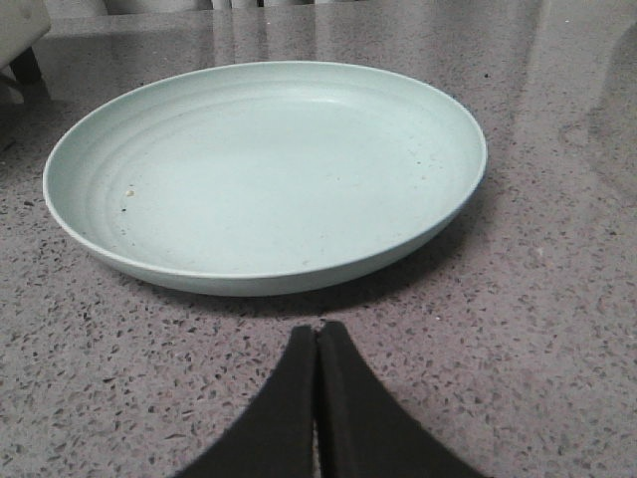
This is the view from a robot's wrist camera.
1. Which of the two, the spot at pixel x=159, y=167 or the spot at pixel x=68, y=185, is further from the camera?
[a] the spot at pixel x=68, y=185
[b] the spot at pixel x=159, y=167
b
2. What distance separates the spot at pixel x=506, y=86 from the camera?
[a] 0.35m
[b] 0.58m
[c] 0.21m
a
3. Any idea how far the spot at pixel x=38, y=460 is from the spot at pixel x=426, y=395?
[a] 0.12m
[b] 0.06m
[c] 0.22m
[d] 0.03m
a
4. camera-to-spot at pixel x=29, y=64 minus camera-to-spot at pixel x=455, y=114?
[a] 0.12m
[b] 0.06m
a
